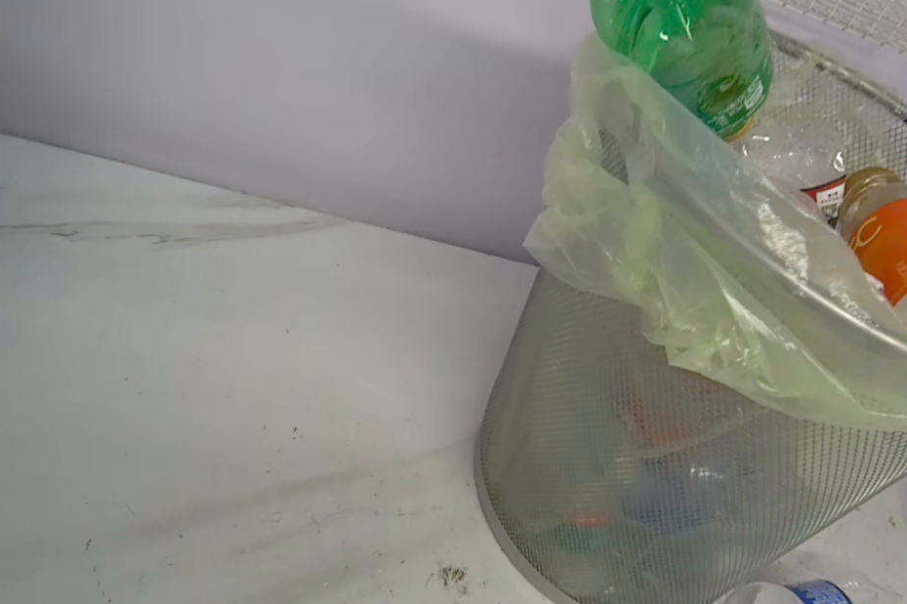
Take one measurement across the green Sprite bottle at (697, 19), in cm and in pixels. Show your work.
Real size ≈ 6.4 cm
Endpoints: (602, 41), (760, 6)
Apparent size = √((760 − 602)² + (41 − 6)²) = 162 px
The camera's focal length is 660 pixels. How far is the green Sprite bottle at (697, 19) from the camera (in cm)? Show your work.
Depth = focal length × real size / apparent size = 660 × 6.4 / 162 = 26.1 cm
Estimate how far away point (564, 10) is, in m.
0.505
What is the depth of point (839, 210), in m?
0.397
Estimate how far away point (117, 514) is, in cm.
37.4
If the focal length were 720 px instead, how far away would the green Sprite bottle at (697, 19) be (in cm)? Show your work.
Depth = focal length × real size / apparent size = 720 × 6.4 / 162 = 28.4 cm
